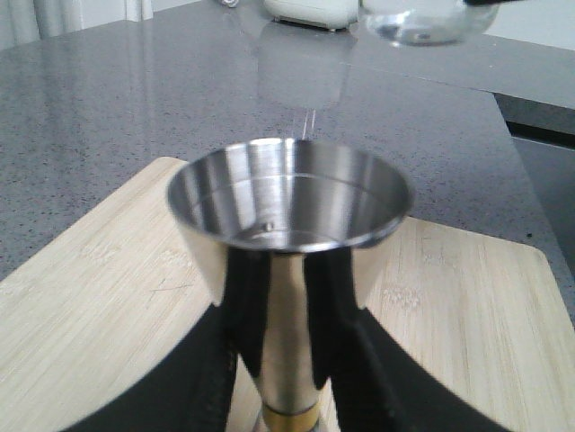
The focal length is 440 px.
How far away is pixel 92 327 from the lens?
196mm

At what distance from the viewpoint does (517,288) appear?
0.257 metres

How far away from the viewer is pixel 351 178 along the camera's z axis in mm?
101

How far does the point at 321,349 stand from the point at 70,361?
135 millimetres

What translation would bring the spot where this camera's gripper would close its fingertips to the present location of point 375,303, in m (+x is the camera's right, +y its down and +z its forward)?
(0.046, 0.022, 0.114)

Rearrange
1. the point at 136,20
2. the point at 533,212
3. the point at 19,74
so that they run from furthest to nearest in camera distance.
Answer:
the point at 136,20 → the point at 19,74 → the point at 533,212

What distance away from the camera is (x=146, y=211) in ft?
0.898

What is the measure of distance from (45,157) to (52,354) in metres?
0.214

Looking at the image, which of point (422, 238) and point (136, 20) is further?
point (136, 20)

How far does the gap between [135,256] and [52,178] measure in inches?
5.20

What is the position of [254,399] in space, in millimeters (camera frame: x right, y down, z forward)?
(-13, 79, 176)

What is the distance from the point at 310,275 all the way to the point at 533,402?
175 mm

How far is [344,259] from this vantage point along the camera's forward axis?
70 millimetres

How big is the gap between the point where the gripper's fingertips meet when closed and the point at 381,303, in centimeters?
12.7

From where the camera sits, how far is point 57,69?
52.1 cm

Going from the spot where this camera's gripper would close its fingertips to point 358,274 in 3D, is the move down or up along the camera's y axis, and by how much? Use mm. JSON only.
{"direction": "up", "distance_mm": 20}

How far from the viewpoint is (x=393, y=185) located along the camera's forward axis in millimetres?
91

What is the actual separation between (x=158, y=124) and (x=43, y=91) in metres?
0.137

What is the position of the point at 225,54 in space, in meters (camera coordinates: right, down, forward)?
(-0.096, -0.218, 0.677)

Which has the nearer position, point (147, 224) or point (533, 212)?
point (147, 224)

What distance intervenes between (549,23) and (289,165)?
125.1 centimetres

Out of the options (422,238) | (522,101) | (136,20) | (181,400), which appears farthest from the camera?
(136,20)

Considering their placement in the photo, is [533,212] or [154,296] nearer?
[154,296]

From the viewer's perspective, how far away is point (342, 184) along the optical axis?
0.103m

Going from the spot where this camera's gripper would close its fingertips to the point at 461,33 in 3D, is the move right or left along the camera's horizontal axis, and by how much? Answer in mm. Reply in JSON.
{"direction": "right", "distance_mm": 57}

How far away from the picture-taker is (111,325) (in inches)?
7.78

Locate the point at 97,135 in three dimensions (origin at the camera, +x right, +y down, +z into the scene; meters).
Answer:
(-0.167, -0.055, 0.392)
